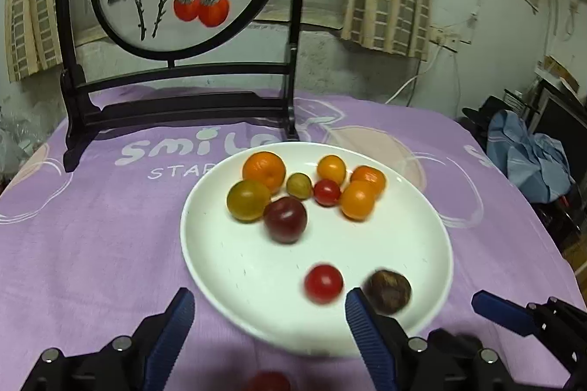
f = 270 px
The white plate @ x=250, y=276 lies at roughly 0.22 meters from the camera.
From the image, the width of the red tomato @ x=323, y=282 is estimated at 0.03 meters.
